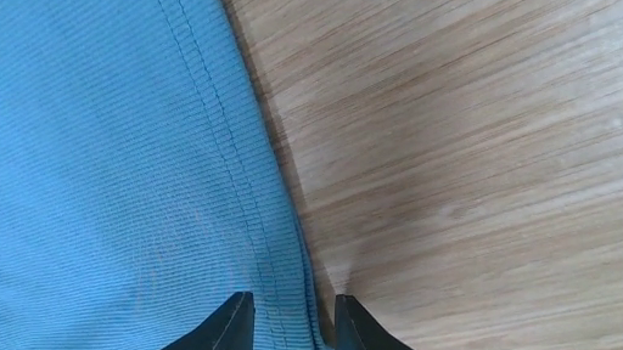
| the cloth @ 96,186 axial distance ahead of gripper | 4 cm |
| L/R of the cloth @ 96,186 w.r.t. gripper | left |
